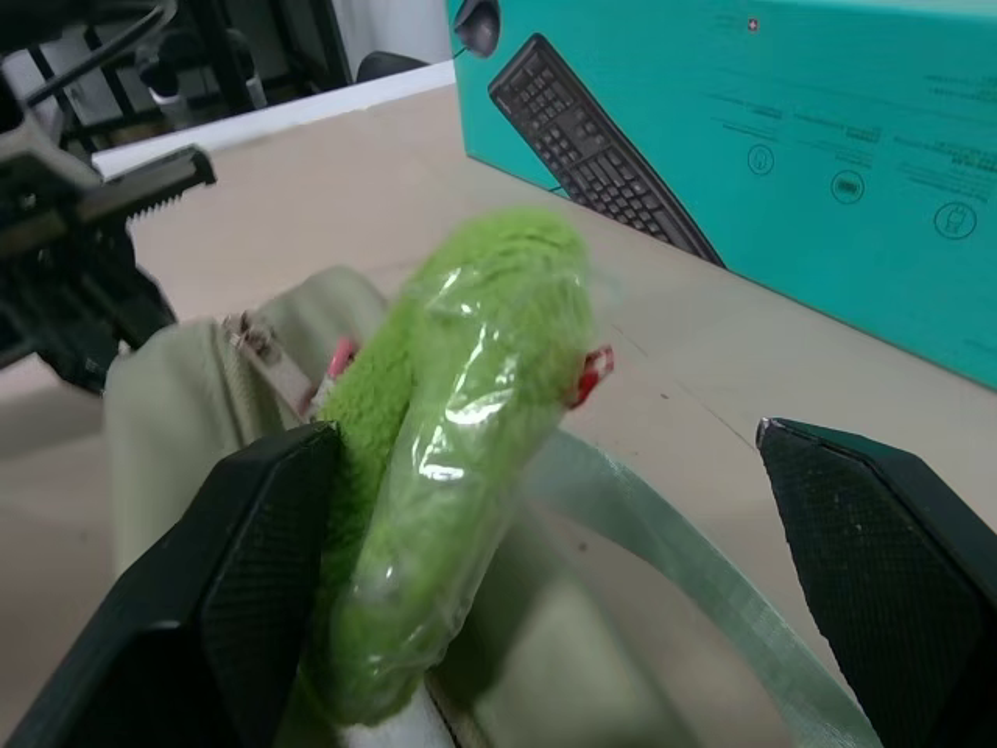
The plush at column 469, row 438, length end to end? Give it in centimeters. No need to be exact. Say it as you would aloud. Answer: Seven centimetres
